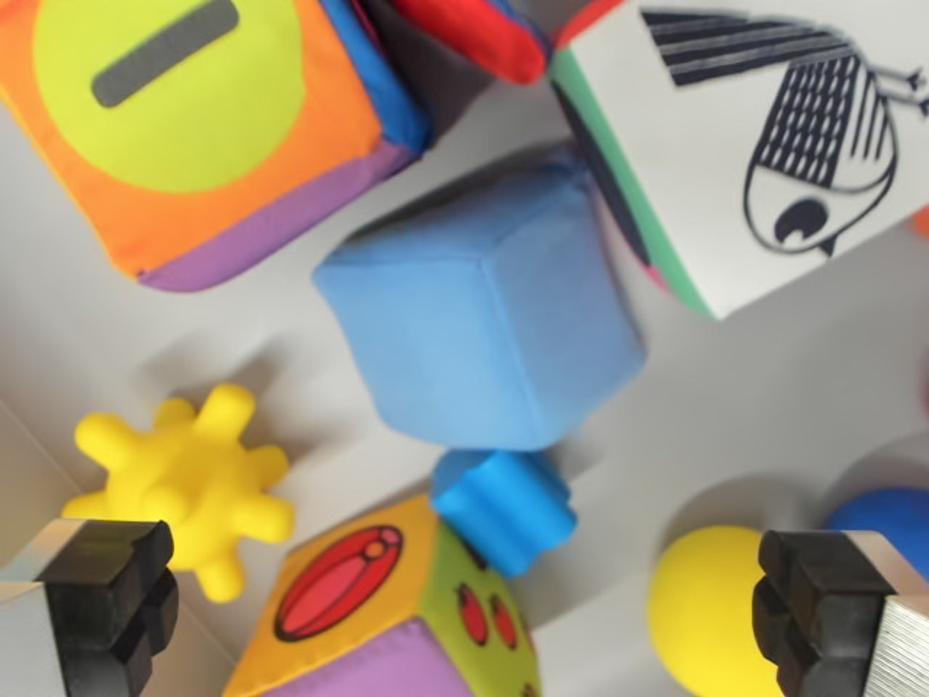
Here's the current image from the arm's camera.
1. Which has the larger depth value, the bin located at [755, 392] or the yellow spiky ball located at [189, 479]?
The bin.
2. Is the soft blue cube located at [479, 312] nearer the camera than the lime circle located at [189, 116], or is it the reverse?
The lime circle.
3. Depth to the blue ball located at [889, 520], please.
25.2 centimetres.
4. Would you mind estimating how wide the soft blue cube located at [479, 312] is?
9.3 centimetres.
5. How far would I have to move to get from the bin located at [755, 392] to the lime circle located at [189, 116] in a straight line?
20.9 centimetres.
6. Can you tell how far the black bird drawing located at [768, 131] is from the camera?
17.1 centimetres.
